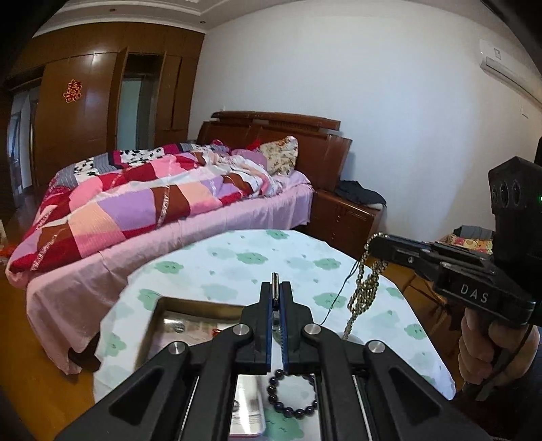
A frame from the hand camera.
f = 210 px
The photo places the open metal tin @ (189,319) at a depth of 29.5 cm.
From the viewpoint of this photo, the cloud-print cloth @ (244,257) is 46.9 cm away.
Seen from the camera, the surface at (435,180) lies at a depth of 128.5 cm.
Straight-line distance, the open metal tin @ (189,319) to the cloud-print cloth @ (244,257): 20.3 cm.
As for the surface at (288,74) and the surface at (227,131), the farther away is the surface at (227,131).
